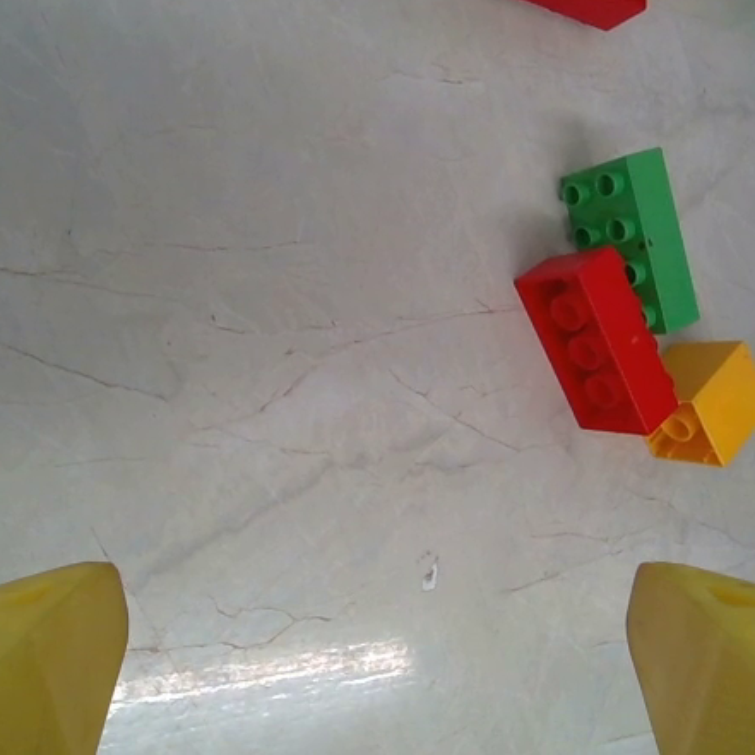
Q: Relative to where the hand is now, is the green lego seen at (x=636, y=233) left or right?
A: Right, as far as I can tell.
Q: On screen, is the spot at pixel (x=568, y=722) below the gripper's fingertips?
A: Yes.
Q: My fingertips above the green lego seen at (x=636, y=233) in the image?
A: No.
